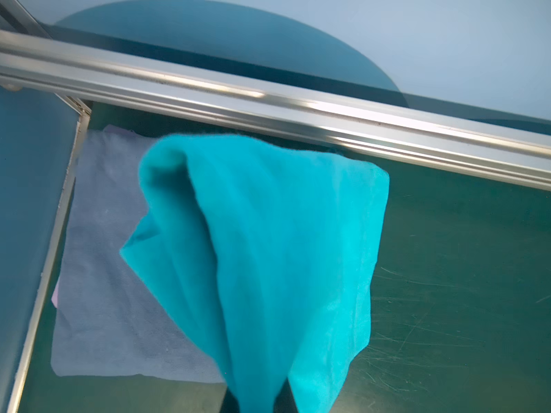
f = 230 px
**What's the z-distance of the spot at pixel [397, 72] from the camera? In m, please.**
about 0.222 meters

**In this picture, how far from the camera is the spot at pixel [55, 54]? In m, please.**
about 0.191 meters

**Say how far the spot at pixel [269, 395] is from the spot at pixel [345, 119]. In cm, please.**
about 20.5 centimeters

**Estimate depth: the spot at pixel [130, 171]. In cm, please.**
about 22.4 centimeters

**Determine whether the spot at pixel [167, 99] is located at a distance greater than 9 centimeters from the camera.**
yep

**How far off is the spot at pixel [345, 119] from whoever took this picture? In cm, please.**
about 21.5 centimeters

